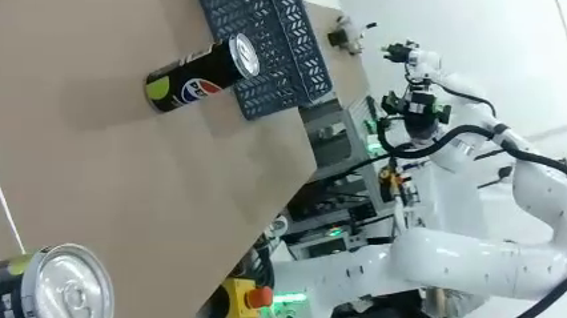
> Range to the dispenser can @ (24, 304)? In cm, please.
around 20.4 cm
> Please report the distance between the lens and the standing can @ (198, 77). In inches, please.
around 22.1 in
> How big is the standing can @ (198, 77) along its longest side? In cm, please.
around 15.0 cm
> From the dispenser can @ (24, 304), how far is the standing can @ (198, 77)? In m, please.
around 0.419 m
